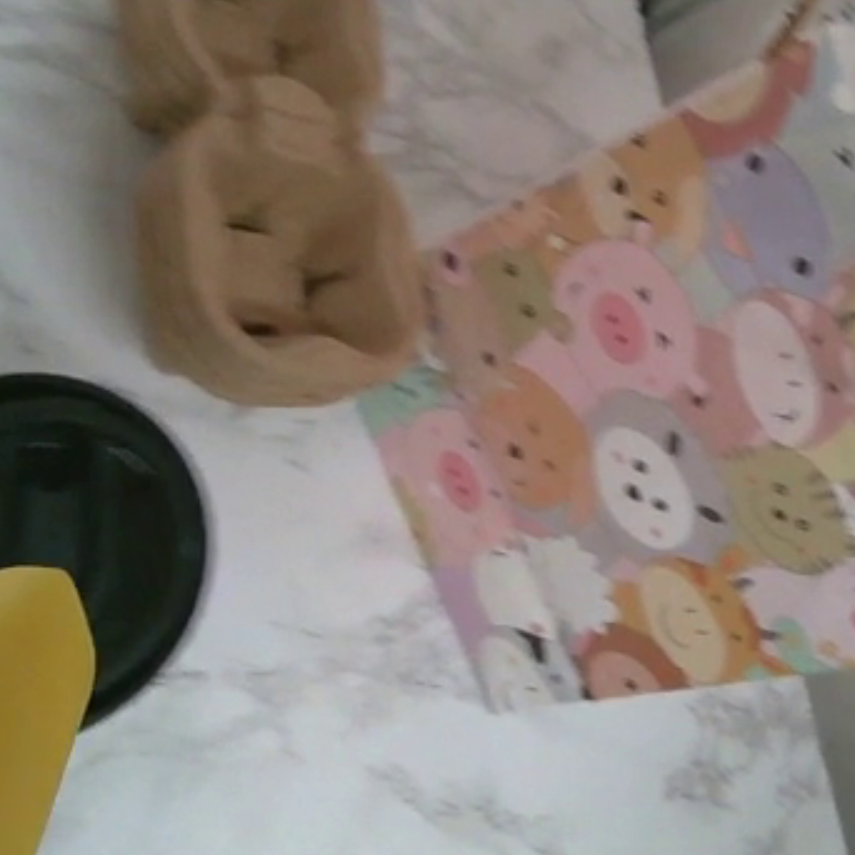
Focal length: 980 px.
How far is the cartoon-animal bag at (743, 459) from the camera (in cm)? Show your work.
Physical size ≈ 20.0 cm
Opposite edges: (608, 148), (833, 666)
Apparent size = √((833 − 608)² + (666 − 148)²) = 565 px
Depth = focal length × physical size ÷ apparent size = 980 × 20.0 ÷ 565 = 34.7 cm
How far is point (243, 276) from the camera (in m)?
0.39
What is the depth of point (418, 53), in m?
0.58
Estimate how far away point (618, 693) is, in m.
0.41
